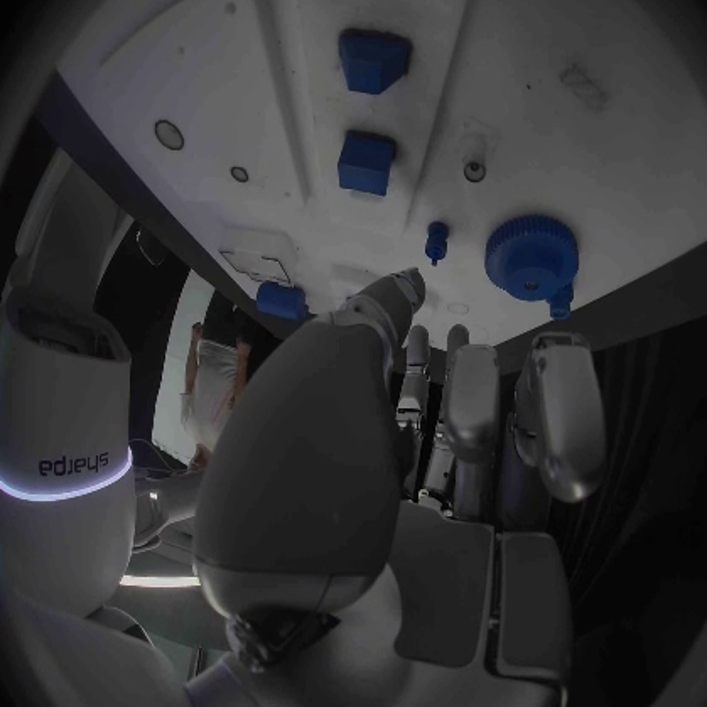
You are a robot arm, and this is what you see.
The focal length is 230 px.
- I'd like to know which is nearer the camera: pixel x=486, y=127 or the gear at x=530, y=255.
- Pixel x=486, y=127.
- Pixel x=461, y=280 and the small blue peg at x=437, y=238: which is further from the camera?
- Pixel x=461, y=280.
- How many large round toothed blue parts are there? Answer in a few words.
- Just one.
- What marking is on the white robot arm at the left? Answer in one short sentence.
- It has the word "sharpa" on it, appearing upside down.
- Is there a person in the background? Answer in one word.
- Yes
